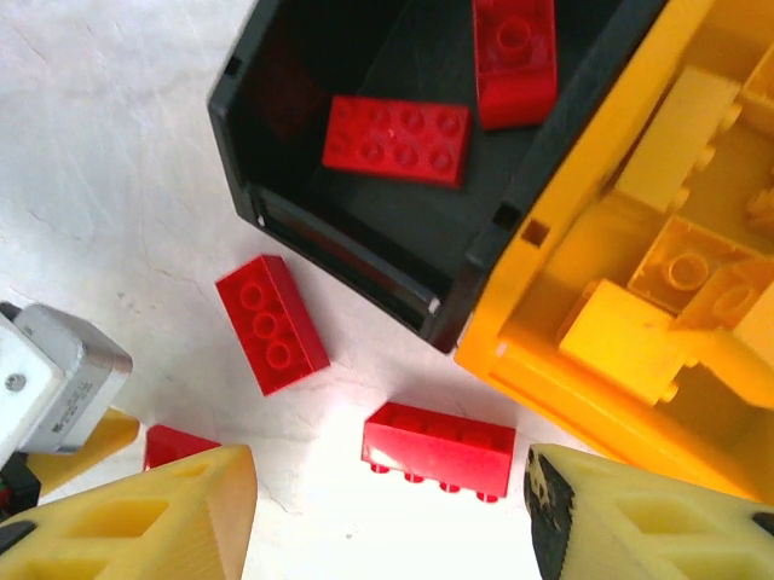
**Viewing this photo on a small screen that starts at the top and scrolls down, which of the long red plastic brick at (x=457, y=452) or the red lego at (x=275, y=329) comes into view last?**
The long red plastic brick

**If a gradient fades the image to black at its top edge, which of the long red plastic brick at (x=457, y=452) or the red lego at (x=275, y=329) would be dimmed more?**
The red lego

